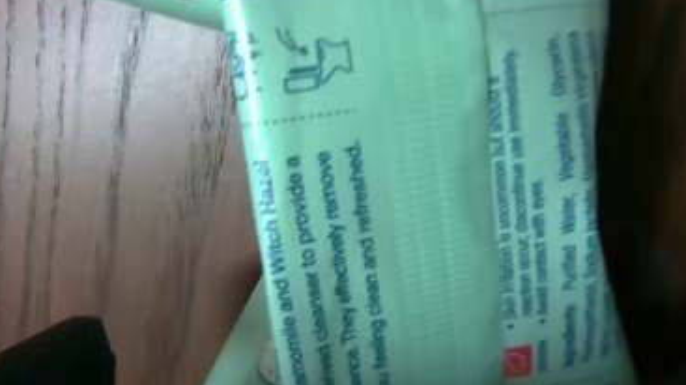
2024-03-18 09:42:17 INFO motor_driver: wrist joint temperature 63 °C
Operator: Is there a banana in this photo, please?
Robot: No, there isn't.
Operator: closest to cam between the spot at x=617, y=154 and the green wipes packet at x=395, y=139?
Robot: The green wipes packet at x=395, y=139
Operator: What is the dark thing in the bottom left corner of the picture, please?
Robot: It appears to be the tip of a black gripper finger.
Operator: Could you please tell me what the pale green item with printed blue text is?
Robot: A packet of cleansing wipes
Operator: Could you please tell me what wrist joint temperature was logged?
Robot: The logged wrist joint temperature was 63 °C.
